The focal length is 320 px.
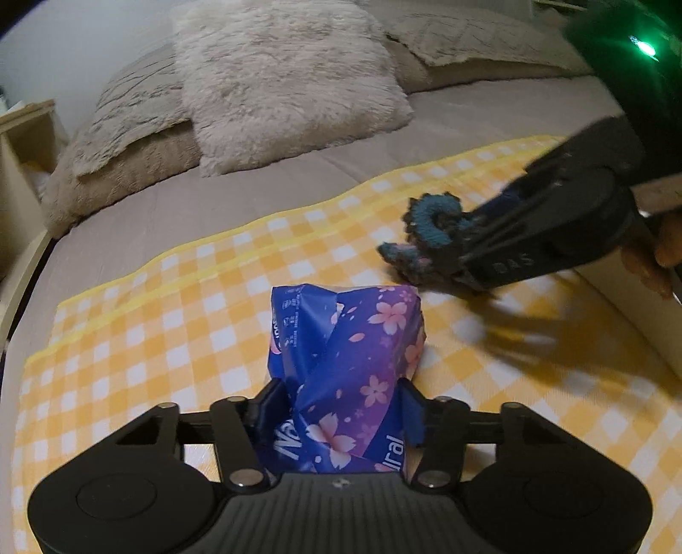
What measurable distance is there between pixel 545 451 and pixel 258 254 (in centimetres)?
27.3

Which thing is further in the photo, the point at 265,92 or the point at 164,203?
the point at 164,203

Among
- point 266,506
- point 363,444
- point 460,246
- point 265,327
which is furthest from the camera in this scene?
point 265,327

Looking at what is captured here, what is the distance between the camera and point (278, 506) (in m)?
0.052

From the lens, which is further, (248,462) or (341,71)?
(341,71)

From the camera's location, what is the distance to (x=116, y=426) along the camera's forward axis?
0.582ft

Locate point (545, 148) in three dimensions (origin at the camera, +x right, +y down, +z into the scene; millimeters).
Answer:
(299, -237, 346)

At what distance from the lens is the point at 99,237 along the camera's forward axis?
0.387 meters

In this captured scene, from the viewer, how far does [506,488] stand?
0.052 meters

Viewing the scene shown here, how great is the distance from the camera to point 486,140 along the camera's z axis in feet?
1.253

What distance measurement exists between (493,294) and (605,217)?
5.80 inches

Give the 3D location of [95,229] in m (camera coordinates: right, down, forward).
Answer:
(-0.421, -0.142, 0.414)

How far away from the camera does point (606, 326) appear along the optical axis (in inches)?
7.13

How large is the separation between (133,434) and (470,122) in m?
0.587

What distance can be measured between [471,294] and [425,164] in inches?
8.26

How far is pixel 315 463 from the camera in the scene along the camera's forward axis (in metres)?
0.116

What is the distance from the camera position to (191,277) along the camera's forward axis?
0.275 m

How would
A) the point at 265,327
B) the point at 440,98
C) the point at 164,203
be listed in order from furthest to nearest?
the point at 440,98 > the point at 164,203 > the point at 265,327

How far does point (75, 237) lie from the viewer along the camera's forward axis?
1.366 feet

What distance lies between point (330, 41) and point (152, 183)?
0.401m

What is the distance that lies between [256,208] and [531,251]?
0.315m

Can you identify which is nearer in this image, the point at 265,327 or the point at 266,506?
the point at 266,506

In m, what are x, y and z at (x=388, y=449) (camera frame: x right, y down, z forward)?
(0.020, 0.058, 0.125)
